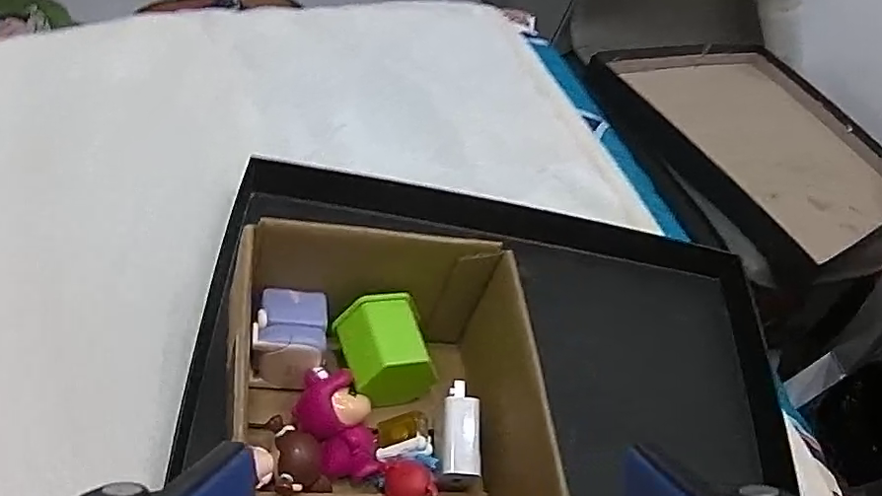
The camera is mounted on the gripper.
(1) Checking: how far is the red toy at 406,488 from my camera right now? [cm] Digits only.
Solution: 38.4
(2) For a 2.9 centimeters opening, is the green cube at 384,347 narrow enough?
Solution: no
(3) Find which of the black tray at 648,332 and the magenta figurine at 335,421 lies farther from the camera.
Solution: black tray
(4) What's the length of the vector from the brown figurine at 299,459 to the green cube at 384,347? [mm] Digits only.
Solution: 78
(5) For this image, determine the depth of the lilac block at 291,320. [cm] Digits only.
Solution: 40.8
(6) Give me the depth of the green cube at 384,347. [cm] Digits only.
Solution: 40.6
